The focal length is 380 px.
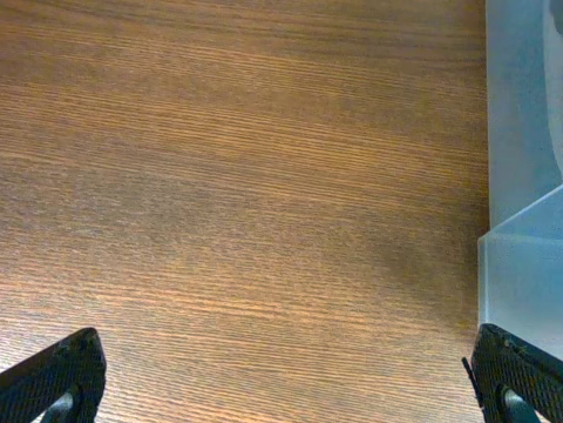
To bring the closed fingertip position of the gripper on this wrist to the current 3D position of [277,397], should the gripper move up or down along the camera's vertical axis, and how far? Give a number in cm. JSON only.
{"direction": "down", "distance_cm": 6.6}

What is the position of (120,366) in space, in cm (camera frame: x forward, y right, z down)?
(20.9, -8.8, 8.4)

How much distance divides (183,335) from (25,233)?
113 mm

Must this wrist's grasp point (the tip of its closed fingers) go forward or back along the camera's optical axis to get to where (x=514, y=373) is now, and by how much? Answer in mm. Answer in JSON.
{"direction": "back", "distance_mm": 19}

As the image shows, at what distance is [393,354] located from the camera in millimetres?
209

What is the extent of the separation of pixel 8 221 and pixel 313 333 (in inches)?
7.54

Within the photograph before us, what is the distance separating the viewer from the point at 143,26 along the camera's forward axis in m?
0.26

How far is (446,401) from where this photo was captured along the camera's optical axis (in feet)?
0.66

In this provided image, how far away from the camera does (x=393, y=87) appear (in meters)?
0.25

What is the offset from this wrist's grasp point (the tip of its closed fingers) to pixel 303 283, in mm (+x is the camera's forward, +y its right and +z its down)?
(124, 11, 7)

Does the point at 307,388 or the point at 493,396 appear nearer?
the point at 493,396

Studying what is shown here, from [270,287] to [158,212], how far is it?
8.0 cm

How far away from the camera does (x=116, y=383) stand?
0.21 metres

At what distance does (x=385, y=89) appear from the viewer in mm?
248

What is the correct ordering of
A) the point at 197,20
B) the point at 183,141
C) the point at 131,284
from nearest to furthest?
the point at 131,284 < the point at 183,141 < the point at 197,20

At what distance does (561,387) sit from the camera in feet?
0.21

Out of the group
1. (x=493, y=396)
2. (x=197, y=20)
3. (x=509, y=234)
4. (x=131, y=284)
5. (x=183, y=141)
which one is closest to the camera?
(x=493, y=396)

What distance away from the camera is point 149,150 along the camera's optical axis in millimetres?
239

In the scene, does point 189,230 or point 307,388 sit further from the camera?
point 189,230

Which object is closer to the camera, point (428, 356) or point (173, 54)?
point (428, 356)

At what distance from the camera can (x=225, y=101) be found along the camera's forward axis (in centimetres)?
24.7

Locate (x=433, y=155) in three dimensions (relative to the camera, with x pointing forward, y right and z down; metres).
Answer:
(0.237, 0.096, -0.035)

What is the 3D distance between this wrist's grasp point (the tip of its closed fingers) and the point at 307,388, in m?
0.13

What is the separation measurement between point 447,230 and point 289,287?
101 mm

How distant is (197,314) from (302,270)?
0.209ft

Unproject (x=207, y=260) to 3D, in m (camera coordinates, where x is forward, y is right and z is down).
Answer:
(0.223, -0.043, 0.028)

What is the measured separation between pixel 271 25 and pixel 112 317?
0.21 m
